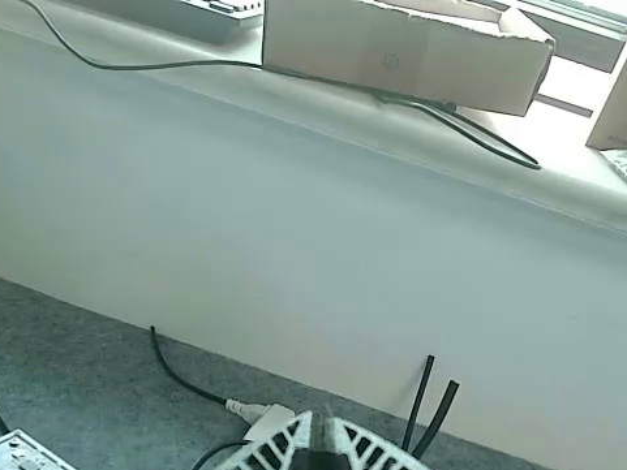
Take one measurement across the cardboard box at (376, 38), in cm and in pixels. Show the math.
Real span ≈ 18.3 cm
Edges: (265, 20), (546, 67)
Apparent span = √((546 − 265)² + (67 − 20)²) = 285 px
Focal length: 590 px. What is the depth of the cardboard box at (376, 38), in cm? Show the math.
Depth = focal length × real span / apparent span = 590 × 18.3 / 285 = 37.9 cm
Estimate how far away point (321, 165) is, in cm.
42.6
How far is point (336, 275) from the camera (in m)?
0.474
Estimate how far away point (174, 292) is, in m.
0.523
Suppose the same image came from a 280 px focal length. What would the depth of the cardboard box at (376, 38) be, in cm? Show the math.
Depth = focal length × real span / apparent span = 280 × 18.3 / 285 = 18.0 cm
